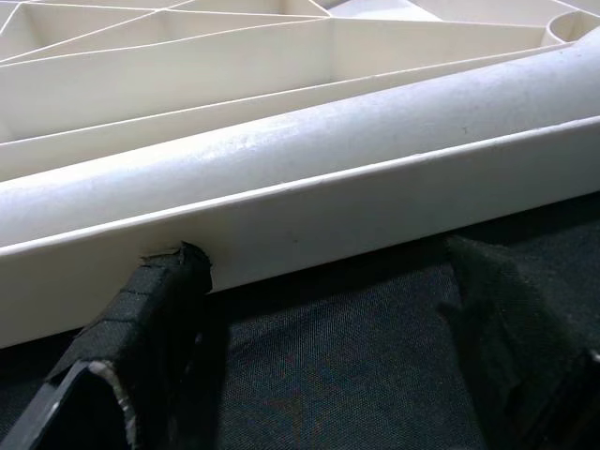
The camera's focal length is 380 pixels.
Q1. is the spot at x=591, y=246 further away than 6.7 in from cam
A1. No.

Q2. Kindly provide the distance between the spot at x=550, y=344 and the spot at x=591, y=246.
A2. They're about 8 cm apart.

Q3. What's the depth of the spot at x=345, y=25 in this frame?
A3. That's 16 cm.

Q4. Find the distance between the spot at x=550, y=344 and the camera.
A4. Around 6 cm.

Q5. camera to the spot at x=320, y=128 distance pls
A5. Roughly 9 cm from the viewpoint.

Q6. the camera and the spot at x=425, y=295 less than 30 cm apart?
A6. Yes.

